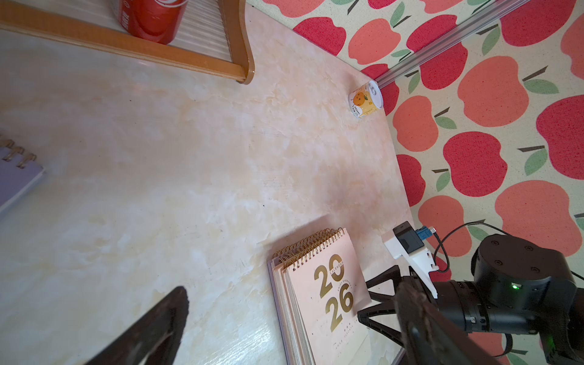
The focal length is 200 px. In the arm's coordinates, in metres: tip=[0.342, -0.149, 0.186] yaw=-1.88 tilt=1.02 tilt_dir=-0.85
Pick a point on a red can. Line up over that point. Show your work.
Red can: pixel (148, 18)
Where the gripper would land: (184, 274)
Offset right in the image ≈ -0.087 m
Offset up in the image ≈ 0.233 m
Image right, in the arm's axes = (cos(yaw), sin(yaw)) = (cos(-1.88), sin(-1.88)) = (-0.304, -0.953)
Image up, in the arm's axes = (-sin(yaw), cos(yaw)) = (0.953, -0.304)
Move = offset right × image right + offset up × image up = -0.087 × (-0.304, -0.953) + 0.233 × (0.953, -0.304) = (0.248, 0.012) m
Target = tip + move = (0.342, -0.149) + (0.248, 0.012) = (0.590, -0.137) m
Length of the move = √(0.248² + 0.012²) = 0.248 m
Lined up before the move (within 0.02 m)? 0.248 ≥ 0.02, so no
